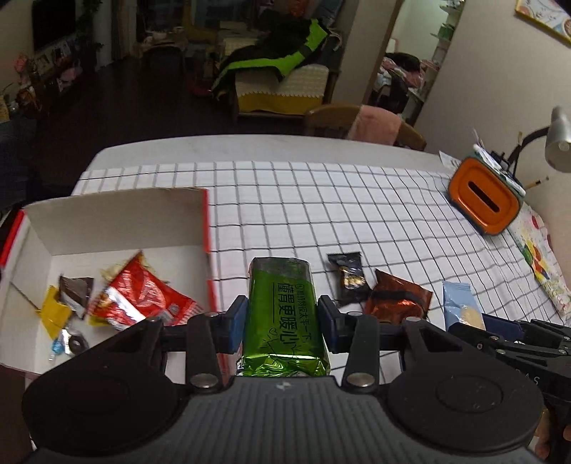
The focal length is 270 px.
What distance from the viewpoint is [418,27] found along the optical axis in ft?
7.83

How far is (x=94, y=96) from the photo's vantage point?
2126mm

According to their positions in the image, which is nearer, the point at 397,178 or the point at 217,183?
the point at 217,183

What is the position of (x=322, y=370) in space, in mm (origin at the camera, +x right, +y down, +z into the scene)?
(18, 57, 106)

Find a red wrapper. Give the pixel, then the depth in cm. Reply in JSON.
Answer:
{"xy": [143, 300], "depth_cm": 24.7}

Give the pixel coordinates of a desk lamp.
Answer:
(559, 143)

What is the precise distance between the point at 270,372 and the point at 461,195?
0.64m

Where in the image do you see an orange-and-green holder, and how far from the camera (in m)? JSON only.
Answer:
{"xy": [482, 200], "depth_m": 0.492}

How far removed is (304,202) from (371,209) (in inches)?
5.26

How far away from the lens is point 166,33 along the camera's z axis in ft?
7.83

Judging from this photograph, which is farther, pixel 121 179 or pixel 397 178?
pixel 397 178

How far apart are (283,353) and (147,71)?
3824 mm

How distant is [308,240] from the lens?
41.6 cm

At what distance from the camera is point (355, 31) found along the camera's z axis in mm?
1529

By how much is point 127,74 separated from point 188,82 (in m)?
1.09

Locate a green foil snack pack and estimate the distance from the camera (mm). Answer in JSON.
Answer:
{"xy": [282, 307], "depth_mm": 132}

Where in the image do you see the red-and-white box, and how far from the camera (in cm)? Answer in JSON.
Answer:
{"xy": [118, 214], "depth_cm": 29.3}

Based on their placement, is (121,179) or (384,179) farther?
(384,179)

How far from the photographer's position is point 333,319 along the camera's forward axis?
0.354ft

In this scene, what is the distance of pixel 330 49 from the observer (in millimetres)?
1635

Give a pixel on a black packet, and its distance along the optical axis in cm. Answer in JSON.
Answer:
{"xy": [350, 277], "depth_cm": 35.4}

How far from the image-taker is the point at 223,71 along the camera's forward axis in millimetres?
1525

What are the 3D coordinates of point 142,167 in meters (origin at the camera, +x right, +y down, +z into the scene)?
(-0.272, -0.138, 0.458)
